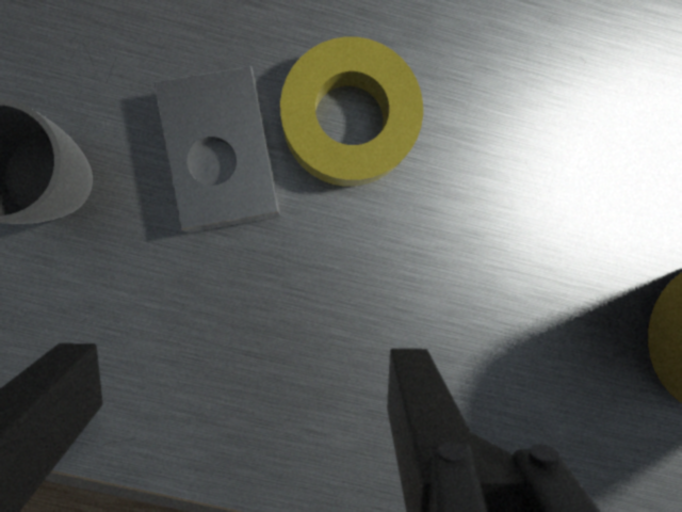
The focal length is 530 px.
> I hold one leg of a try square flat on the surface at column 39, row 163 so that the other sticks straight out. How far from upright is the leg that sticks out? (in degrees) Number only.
0
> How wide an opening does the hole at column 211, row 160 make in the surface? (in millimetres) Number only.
21
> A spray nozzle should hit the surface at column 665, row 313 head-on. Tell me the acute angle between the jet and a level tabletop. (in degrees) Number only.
0
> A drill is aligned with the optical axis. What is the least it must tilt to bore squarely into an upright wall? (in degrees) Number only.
86
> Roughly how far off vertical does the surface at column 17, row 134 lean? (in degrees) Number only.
10
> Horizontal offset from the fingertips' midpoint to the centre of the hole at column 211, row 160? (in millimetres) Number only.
75
